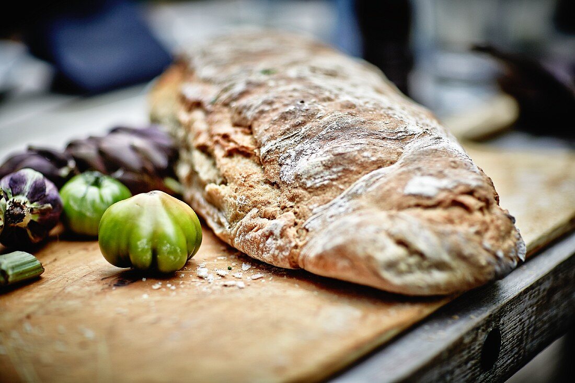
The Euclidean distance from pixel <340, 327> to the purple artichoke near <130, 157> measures 9.7 inches.
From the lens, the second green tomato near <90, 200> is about 20.2 inches away.
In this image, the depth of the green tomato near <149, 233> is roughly 17.3 inches.
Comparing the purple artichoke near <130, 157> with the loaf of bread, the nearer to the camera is the loaf of bread.
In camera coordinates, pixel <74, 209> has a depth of 20.3 inches.
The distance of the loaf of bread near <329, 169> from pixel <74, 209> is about 7.6 inches.
